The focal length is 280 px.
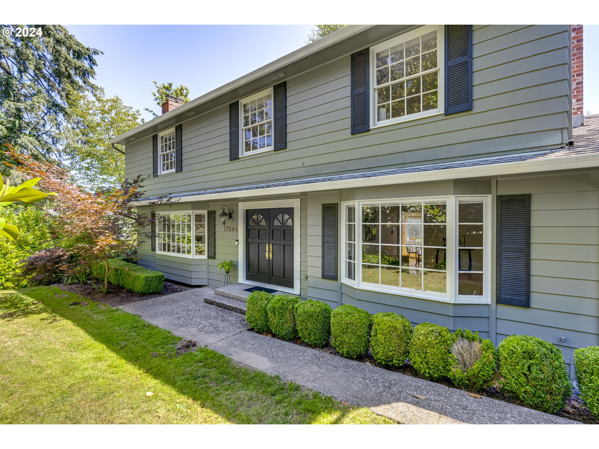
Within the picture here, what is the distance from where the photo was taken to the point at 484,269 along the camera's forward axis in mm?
3844

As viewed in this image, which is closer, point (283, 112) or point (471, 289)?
point (471, 289)

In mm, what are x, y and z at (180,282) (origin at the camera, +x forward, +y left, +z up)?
(8648, 3698, -1803)

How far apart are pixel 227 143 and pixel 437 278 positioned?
5.99 meters

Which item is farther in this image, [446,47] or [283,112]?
[283,112]

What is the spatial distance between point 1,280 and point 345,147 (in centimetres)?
979

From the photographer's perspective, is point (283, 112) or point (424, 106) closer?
point (424, 106)

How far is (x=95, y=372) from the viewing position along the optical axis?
3.48 m

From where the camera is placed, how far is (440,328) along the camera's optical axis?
11.0ft

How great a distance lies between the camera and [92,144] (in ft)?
47.2

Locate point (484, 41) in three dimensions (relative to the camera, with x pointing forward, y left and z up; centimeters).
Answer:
(394, -263, 259)

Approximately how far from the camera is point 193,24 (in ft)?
8.05

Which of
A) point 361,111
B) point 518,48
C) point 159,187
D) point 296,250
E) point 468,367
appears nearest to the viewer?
point 468,367

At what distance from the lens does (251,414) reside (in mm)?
2660

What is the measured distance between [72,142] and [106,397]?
49.6ft

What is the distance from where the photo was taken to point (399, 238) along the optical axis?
4.44 meters

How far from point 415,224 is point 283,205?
308cm

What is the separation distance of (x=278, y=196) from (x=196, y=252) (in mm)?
3496

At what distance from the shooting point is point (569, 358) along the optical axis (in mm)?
3367

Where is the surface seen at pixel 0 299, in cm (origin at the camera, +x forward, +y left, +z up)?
(681, 734, -184)

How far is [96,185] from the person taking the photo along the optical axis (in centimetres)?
1523

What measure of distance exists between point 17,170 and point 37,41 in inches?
239

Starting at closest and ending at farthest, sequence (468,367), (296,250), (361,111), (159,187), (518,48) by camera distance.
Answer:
(468,367) → (518,48) → (361,111) → (296,250) → (159,187)
